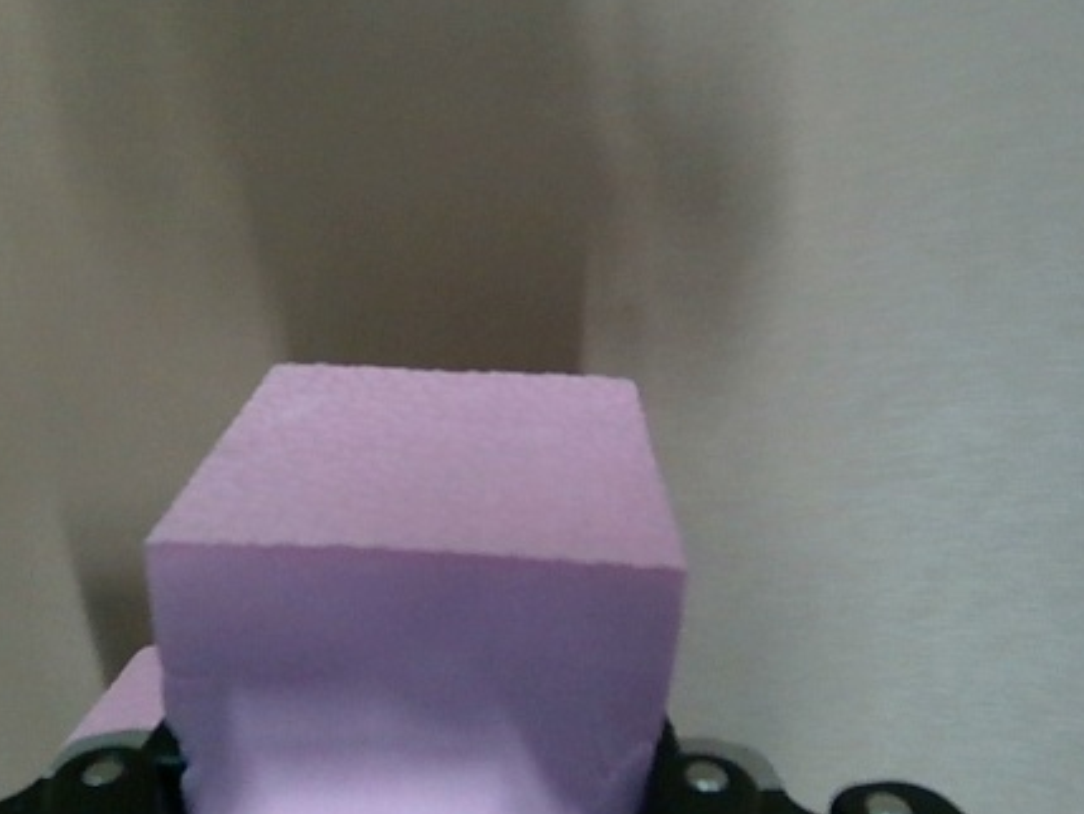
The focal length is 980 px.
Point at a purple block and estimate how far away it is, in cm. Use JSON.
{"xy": [415, 575], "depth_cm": 10.3}
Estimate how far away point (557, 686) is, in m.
0.108
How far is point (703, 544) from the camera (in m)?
0.207
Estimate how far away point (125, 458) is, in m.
0.237
